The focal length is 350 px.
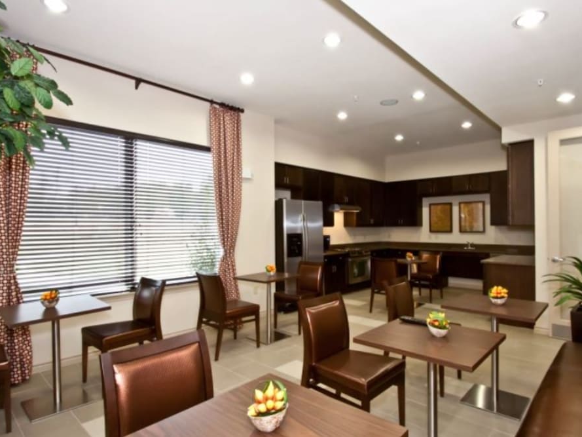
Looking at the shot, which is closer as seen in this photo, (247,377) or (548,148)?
(247,377)

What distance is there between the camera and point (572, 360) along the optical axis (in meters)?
2.46

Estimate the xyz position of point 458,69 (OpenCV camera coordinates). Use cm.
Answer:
(149, -132, 310)

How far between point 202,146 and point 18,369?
2.96 m

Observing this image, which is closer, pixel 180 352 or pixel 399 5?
pixel 180 352

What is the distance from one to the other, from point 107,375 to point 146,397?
19 centimetres

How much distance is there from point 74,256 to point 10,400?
1.49 meters

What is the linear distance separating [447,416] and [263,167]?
12.6ft

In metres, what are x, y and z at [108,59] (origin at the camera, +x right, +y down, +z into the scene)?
(-1.83, -1.59, 3.53)

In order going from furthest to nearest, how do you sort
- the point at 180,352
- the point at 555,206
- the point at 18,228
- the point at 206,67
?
1. the point at 555,206
2. the point at 206,67
3. the point at 18,228
4. the point at 180,352

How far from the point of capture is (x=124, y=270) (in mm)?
3962

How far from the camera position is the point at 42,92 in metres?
1.79

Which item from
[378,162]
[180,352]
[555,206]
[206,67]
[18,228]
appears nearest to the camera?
[180,352]

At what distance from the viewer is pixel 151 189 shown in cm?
415

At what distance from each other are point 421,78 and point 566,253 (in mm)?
2855

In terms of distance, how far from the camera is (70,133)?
11.6 feet

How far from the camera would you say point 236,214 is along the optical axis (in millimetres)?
4806

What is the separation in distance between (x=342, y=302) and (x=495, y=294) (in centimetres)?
133

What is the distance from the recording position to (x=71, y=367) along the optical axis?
345 cm

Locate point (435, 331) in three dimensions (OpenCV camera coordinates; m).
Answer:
(0.88, 0.69, 2.13)

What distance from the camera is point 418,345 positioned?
200 centimetres

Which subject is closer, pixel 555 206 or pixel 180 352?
pixel 180 352

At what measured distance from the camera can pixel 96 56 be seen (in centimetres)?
345
